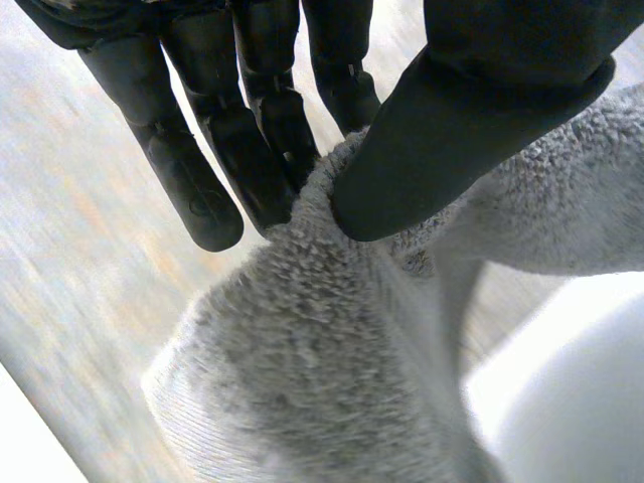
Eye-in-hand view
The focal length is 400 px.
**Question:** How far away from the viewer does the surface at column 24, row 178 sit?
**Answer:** The image puts the surface at column 24, row 178 at a depth of 60.5cm.

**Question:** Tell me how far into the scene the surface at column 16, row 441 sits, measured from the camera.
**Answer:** The surface at column 16, row 441 sits 53.5cm from the camera.

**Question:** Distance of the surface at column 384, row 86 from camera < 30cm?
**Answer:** No

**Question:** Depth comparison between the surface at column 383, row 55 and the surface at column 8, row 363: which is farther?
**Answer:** In this photo, of the surface at column 383, row 55 and the surface at column 8, row 363, the more distant one is the surface at column 383, row 55.

